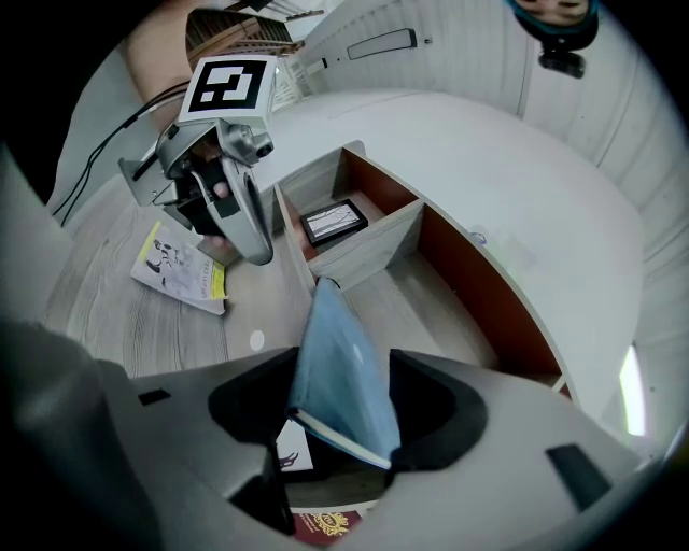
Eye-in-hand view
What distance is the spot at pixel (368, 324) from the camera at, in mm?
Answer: 301 millimetres
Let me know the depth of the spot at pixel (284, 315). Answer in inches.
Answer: 14.1 inches
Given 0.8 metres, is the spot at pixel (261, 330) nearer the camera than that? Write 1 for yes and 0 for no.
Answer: 1
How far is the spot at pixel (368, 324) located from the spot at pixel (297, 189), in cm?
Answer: 40.3 centimetres
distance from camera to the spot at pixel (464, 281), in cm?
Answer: 23.2 centimetres
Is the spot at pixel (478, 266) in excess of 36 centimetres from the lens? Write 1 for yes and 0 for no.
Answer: 0
